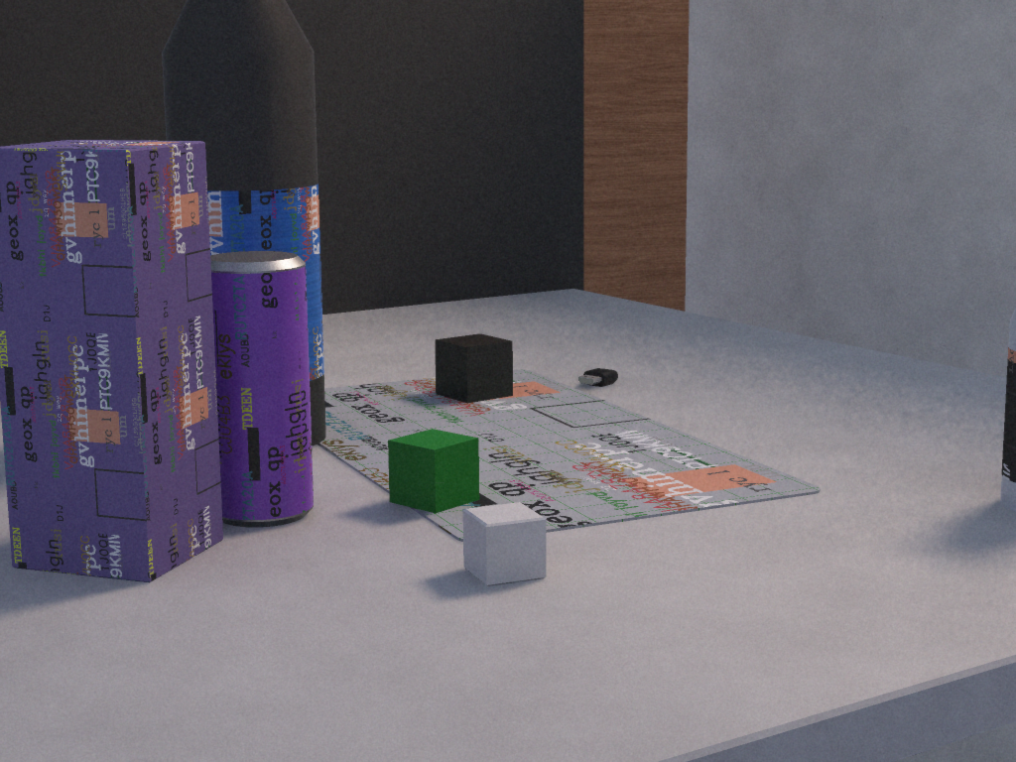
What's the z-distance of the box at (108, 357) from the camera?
~28.5 inches
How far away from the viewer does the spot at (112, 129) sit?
~53.0 inches
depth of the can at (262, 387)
~31.8 inches
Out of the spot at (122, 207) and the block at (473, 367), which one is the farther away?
the block at (473, 367)
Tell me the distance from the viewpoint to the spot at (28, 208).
~28.5 inches
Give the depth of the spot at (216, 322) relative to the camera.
~31.7 inches
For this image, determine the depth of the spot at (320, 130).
~57.0 inches
